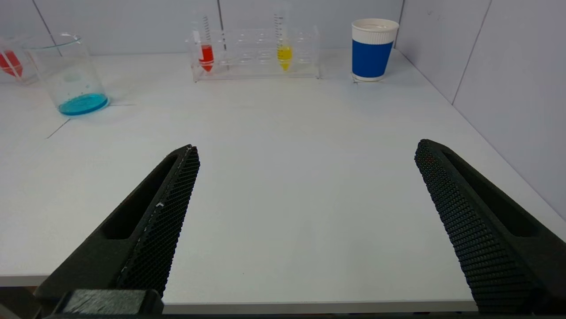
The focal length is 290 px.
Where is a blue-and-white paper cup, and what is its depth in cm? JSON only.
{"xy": [374, 31], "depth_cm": 44.8}
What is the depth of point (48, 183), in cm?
32.0
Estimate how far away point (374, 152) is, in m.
0.350
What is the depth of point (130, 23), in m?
0.638
